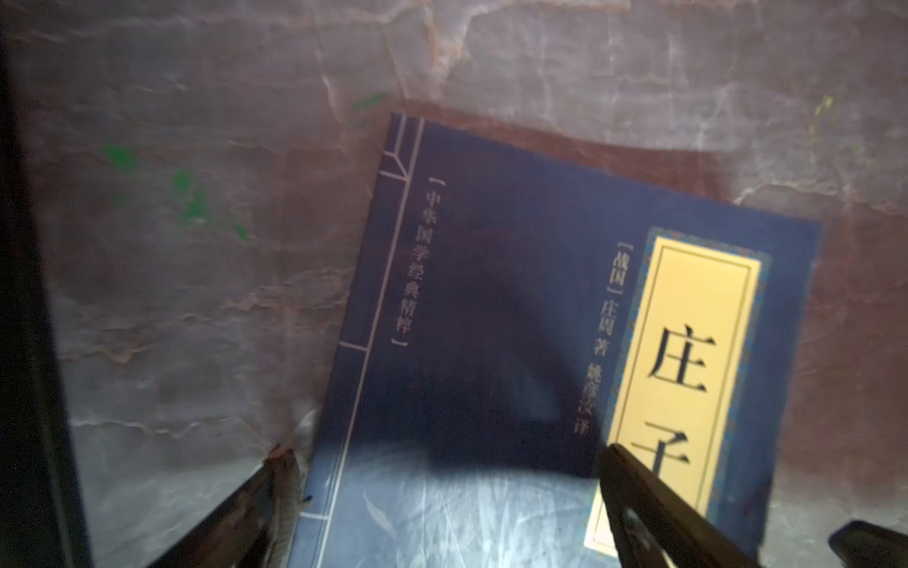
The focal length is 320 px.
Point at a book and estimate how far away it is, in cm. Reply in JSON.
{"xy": [575, 308], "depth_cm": 10.3}
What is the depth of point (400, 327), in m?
0.10
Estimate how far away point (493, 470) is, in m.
0.10
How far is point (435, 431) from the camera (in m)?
0.10
